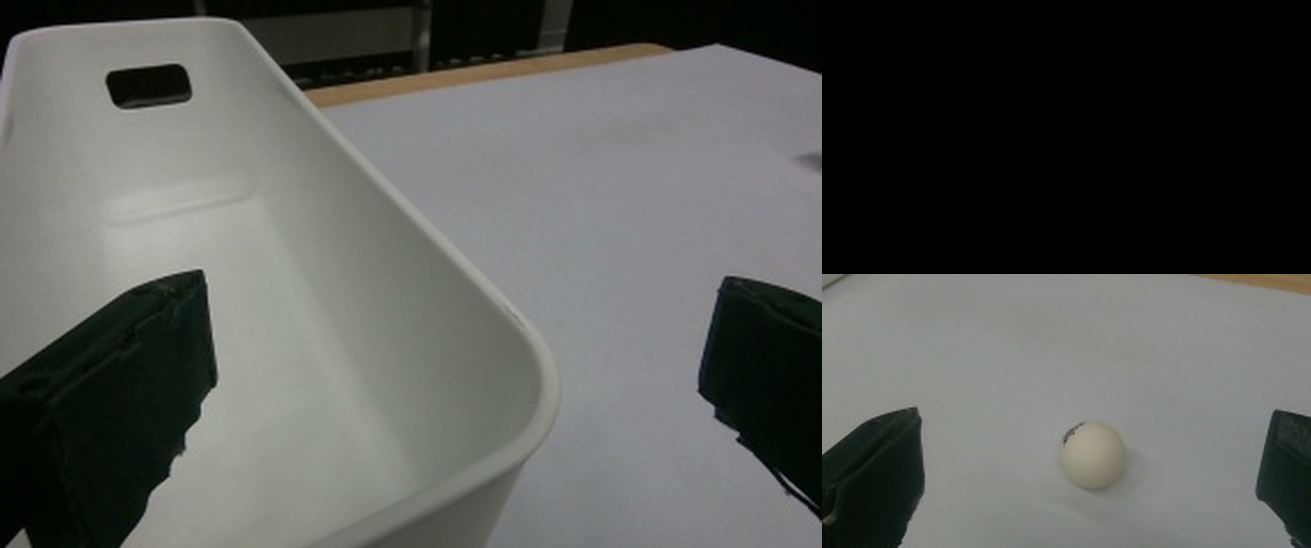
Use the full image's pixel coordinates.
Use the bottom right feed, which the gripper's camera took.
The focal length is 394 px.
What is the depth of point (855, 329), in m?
0.399
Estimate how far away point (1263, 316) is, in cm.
34.9
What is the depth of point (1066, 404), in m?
0.298
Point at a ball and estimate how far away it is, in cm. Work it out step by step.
Location: (1093, 455)
Edges: (1092, 420), (1092, 489)
Span in pixels = 489 - 420 = 69 px
True span: about 4.0 cm
Distance from the camera = focal length * true span / span in pixels = 394 * 4.0 / 69 = 22.8 cm
